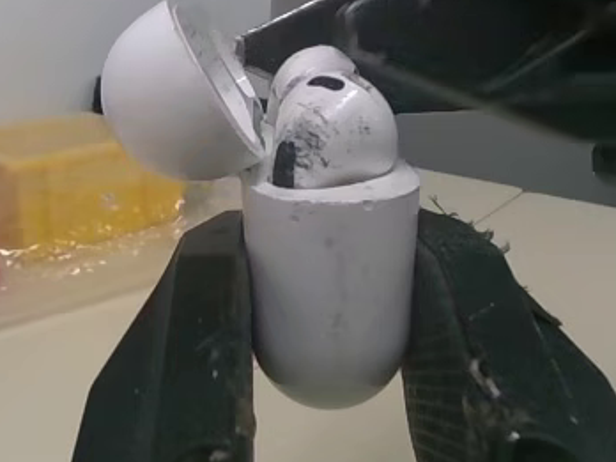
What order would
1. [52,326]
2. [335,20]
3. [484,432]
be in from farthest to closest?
[52,326] > [335,20] > [484,432]

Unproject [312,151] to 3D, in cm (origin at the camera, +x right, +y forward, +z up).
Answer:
(0.0, 7.3, 0.8)

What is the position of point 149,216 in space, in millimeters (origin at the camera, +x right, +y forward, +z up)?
(-120, 517, 11)

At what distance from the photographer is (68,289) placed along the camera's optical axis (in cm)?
41.9

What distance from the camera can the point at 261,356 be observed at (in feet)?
0.269

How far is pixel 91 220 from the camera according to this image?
1.601ft

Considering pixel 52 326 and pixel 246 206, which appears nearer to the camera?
pixel 246 206

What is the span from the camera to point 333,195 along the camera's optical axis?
0.234 ft

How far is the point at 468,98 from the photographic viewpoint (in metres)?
0.081

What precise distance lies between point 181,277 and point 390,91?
0.110 feet

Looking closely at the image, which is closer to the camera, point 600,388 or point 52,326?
point 600,388

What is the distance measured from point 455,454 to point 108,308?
363mm

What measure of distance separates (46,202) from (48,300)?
94mm

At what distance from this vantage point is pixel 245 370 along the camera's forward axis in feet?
0.212

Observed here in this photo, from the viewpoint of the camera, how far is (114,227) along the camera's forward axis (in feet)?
1.623

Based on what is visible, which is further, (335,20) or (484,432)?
(335,20)

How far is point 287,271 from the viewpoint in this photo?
0.243ft

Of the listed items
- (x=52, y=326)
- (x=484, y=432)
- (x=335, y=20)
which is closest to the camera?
(x=484, y=432)

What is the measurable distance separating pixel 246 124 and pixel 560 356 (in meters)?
0.039

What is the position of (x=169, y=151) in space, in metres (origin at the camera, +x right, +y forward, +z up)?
(-0.015, 0.074, 0.009)

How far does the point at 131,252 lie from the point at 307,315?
1.369ft

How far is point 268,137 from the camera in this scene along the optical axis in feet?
0.248
